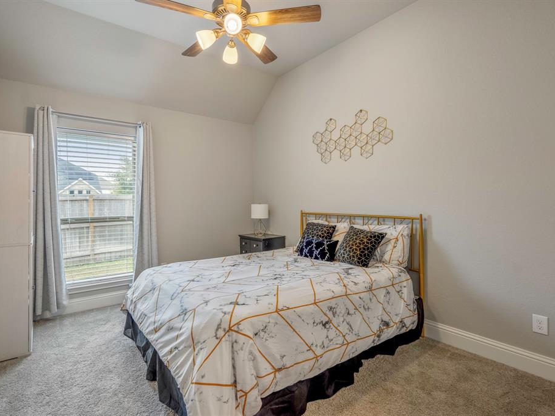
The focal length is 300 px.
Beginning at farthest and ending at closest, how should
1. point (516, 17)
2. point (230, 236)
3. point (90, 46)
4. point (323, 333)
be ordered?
point (230, 236) → point (90, 46) → point (516, 17) → point (323, 333)

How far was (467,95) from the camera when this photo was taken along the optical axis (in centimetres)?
241

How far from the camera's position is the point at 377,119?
3049 mm

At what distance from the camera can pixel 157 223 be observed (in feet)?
12.8

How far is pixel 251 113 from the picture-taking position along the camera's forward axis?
4.65 m

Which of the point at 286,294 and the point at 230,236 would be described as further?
the point at 230,236

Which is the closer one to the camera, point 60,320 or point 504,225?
point 504,225

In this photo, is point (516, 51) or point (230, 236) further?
point (230, 236)

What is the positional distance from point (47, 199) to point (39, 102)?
1075mm

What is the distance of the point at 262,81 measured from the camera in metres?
4.24

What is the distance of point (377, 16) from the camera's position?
9.55ft

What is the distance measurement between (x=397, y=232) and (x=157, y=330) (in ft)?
6.78

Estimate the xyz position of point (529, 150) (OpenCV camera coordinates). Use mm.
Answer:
(1767, -401, 2117)

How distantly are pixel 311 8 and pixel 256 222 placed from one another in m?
3.27

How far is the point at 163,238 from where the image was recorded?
3955 mm

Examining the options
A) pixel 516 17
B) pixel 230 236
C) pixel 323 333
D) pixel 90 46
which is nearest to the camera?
pixel 323 333

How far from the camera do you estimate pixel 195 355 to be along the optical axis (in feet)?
4.59

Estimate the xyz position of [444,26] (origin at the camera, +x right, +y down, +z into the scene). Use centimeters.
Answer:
(141, -154, 254)

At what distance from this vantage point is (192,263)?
267cm

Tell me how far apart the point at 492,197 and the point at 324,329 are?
5.44 feet

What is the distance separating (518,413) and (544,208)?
1.30m

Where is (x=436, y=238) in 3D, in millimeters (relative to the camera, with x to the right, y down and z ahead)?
(1390, 270, 2613)

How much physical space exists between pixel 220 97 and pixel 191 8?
7.06 feet
